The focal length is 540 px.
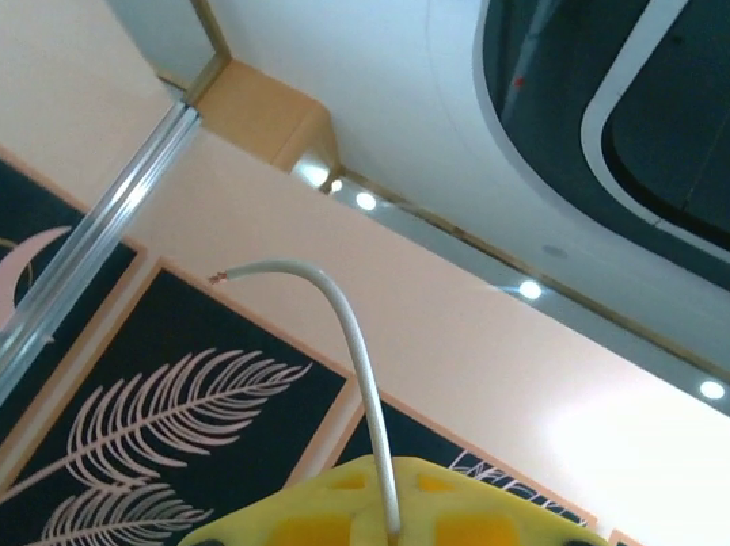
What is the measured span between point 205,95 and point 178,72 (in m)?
0.733

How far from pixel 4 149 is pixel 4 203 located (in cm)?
6.8

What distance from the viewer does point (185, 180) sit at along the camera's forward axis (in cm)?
79.3

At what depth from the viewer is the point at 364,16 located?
219.4cm

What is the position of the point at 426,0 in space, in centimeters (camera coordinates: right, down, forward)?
(22.1, -97.2, 192.4)

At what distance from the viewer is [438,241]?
3.566 meters

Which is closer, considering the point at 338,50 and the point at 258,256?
the point at 258,256

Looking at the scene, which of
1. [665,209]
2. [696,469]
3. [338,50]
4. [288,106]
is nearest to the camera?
[696,469]

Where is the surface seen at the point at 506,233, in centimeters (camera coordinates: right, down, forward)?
(84.4, -23.3, 318.5)

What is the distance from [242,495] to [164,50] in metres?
3.554

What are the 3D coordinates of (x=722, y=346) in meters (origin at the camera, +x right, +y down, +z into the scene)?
(1.961, 0.401, 2.867)

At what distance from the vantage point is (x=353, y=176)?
12.532ft

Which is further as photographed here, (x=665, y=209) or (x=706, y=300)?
(x=706, y=300)

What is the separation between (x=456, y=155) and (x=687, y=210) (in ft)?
3.574

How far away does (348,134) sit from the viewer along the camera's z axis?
10.704 feet

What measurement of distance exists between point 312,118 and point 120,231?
2486mm

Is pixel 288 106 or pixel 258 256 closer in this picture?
pixel 258 256

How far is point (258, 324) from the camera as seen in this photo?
73.3 centimetres

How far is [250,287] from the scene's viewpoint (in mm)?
746

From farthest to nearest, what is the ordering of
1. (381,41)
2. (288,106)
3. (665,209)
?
(288,106), (381,41), (665,209)

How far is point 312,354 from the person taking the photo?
71.8 cm

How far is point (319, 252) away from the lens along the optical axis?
0.753m

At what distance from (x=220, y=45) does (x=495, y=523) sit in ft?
11.311
